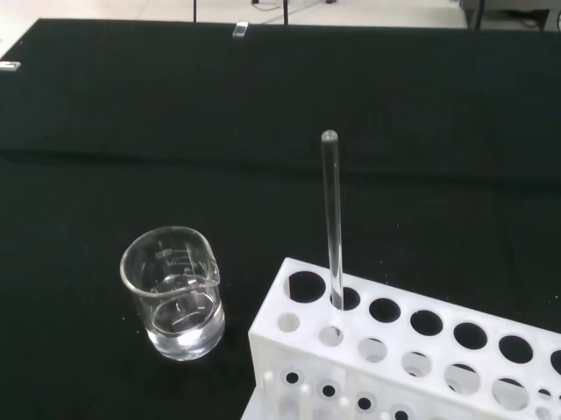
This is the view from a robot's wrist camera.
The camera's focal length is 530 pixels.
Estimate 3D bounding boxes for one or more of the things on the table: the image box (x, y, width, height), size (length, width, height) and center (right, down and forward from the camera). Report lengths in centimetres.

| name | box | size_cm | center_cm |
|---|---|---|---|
| glass beaker | [120, 227, 104, 133] | [6.6, 6.5, 10.0] | [-8.2, 7.0, 43.2] |

